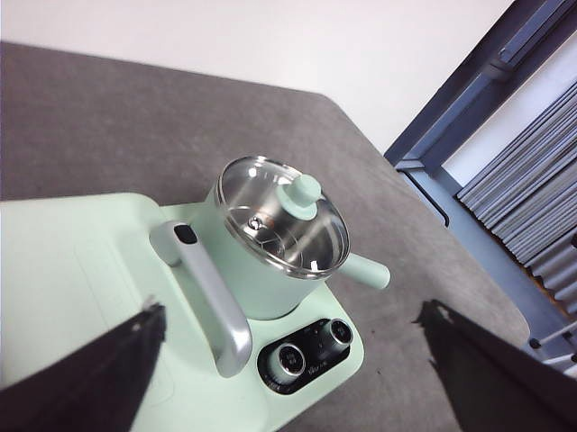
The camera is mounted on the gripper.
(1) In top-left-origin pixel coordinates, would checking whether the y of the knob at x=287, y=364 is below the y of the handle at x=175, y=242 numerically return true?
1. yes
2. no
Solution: 2.
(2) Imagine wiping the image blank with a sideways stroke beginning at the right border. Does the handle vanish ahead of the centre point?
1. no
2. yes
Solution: 1.
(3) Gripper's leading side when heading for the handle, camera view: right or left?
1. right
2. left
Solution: 2.
